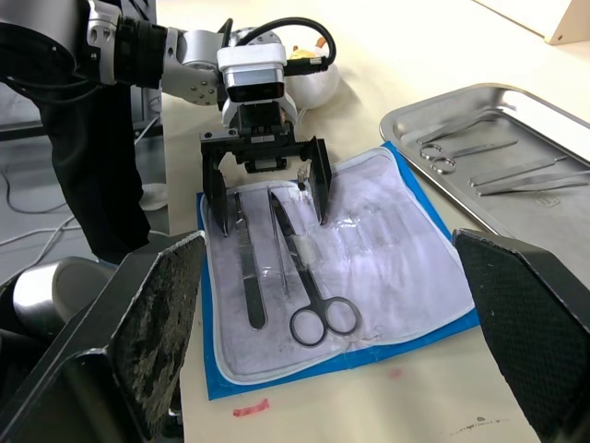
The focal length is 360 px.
the depth at point column 350, row 203? Report lengths in centimeters.
Around 28.8 cm
in the picture how much farther away point column 566, row 221 is than point column 432, row 258
Report lengths in centimeters.
Around 4.0 cm
Is point column 572, row 201 farther from the camera than point column 560, row 129? Return a boolean.
False
What's the depth of point column 190, row 65 in this frame? Report lengths in centimeters.
Around 32.7 cm
What depth would a depth sensor at the camera report for point column 530, row 236? Report lengths in centimeters.
Around 27.4 cm
If I drew a straight line from point column 432, row 258 to point column 350, row 203, how long would it be? Report lengths in centimeters.
Around 7.5 cm
